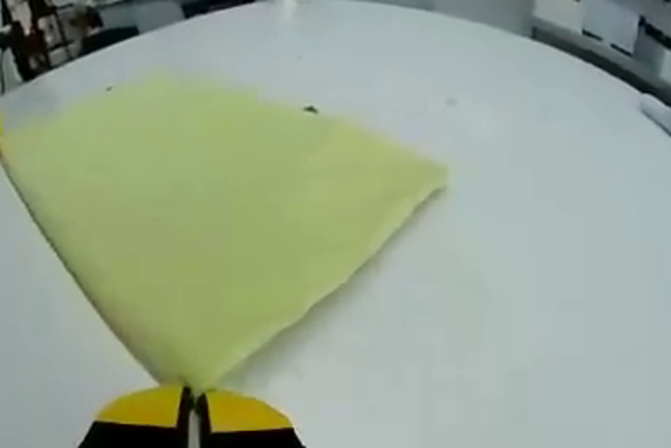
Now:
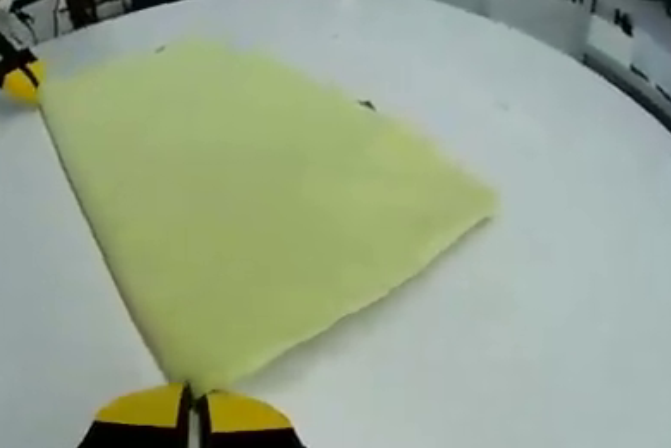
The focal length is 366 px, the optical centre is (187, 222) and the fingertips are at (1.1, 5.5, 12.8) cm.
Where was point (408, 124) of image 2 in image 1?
[353, 121]
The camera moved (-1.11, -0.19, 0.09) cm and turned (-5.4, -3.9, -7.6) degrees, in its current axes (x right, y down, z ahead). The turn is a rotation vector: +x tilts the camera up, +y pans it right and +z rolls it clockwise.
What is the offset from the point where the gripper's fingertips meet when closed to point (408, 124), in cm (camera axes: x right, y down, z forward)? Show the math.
In image 1: (353, 121)
Lens distortion: too large to triangulate
Depth by eye ≈ 23.3 cm
Right of the camera ≈ 16.7 cm
Down from the camera ≈ -7.4 cm
Offset = (right, down, depth) − fingertips = (16.7, -7.4, 23.3) − (1.1, 5.5, 12.8) = (15.6, -12.9, 10.5) cm
Would the fingertips close on that exact spot? no
